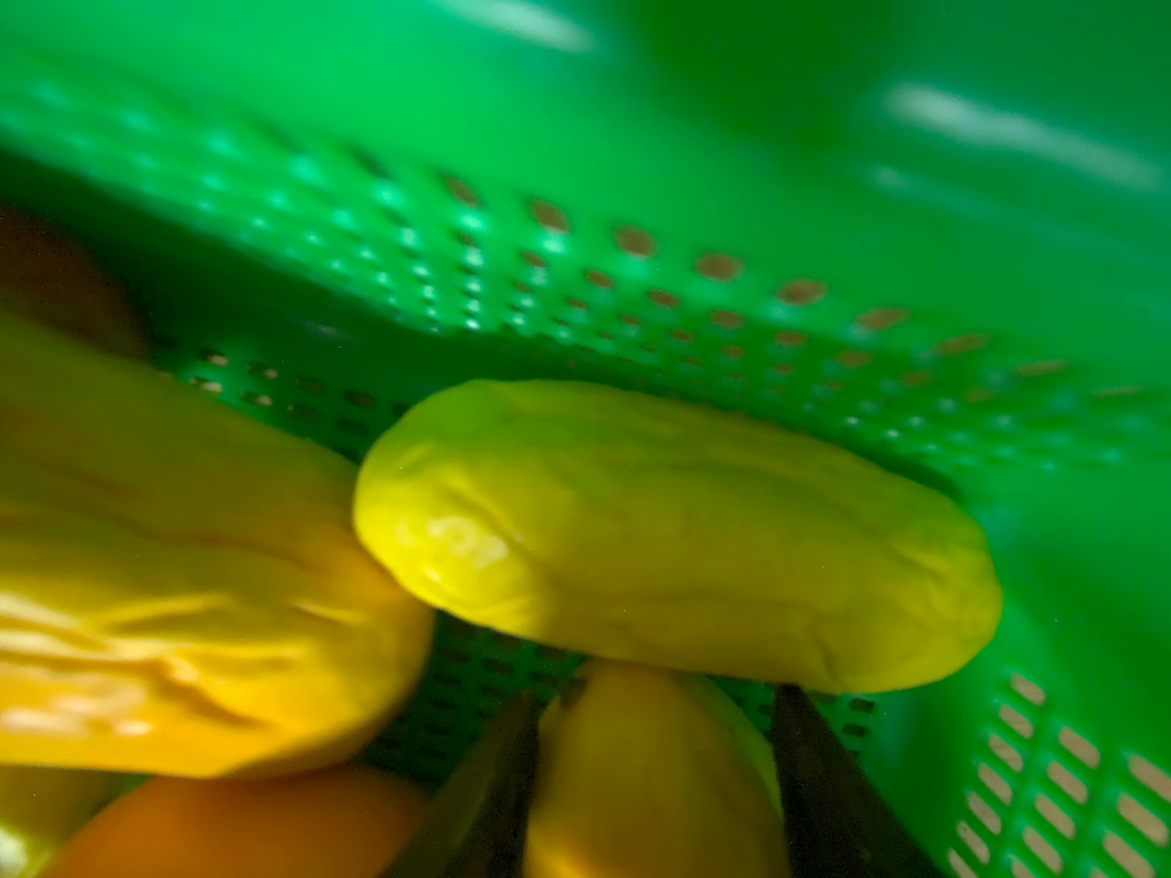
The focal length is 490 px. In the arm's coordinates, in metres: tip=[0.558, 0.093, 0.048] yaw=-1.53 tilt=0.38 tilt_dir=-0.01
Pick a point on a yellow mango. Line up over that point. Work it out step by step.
Yellow mango: at (612, 522)
Going straight down, the gripper lands at: (645, 715)
Error right in the picture: about -0.005 m
Error up in the picture: about 0.038 m
Picture right, in the arm's axes = (cos(yaw), sin(yaw)) = (cos(-1.53), sin(-1.53)) = (0.041, -0.999)
Picture up, in the arm's axes = (-sin(yaw), cos(yaw)) = (0.999, 0.041)
Move = error right * picture right + error up * picture up = -0.005 * (0.041, -0.999) + 0.038 * (0.999, 0.041) = (0.038, 0.007) m
Target = tip + move = (0.558, 0.093) + (0.038, 0.007) = (0.596, 0.100) m
Distance to move = sqrt(0.038^2 + 0.007^2) = 0.039 m
Lined up already (within 0.02 m)? 0.039 >= 0.02, so no
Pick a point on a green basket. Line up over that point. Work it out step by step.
Green basket: at (358, 203)
Going straight down, the gripper lands at: (645, 715)
Error right in the picture: about -0.038 m
Error up in the picture: about 0.080 m
Picture right, in the arm's axes = (cos(yaw), sin(yaw)) = (cos(-1.53), sin(-1.53)) = (0.041, -0.999)
Picture up, in the arm's axes = (-sin(yaw), cos(yaw)) = (0.999, 0.041)
Move = error right * picture right + error up * picture up = -0.038 * (0.041, -0.999) + 0.080 * (0.999, 0.041) = (0.078, 0.041) m
Target = tip + move = (0.558, 0.093) + (0.078, 0.041) = (0.636, 0.134) m
Distance to move = sqrt(0.078^2 + 0.041^2) = 0.088 m
Lined up already (within 0.02 m)? 0.088 >= 0.02, so no
